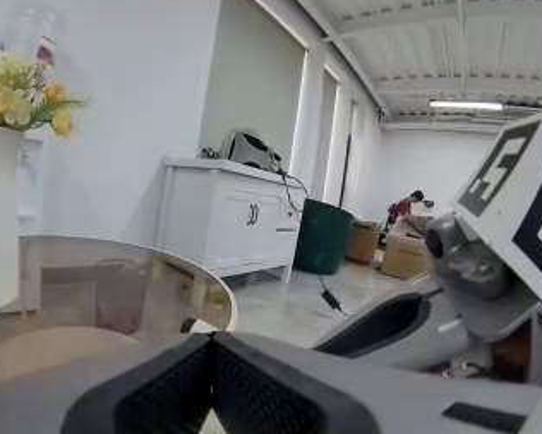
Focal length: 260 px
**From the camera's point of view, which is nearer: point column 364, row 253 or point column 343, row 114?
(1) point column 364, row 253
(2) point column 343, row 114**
(1)

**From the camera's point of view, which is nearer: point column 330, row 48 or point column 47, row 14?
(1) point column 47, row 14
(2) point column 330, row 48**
(1)

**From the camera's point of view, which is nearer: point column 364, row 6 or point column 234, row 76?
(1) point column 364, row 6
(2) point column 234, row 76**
(2)

